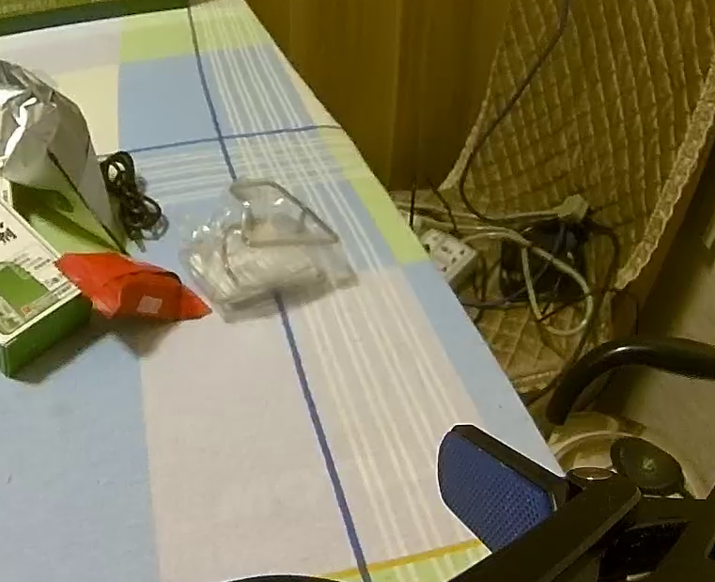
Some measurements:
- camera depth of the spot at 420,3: 975 millimeters.
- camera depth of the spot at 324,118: 533 millimeters.
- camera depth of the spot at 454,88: 1093 millimeters.
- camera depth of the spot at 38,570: 233 millimeters.
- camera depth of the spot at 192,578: 241 millimeters.
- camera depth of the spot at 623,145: 764 millimeters.
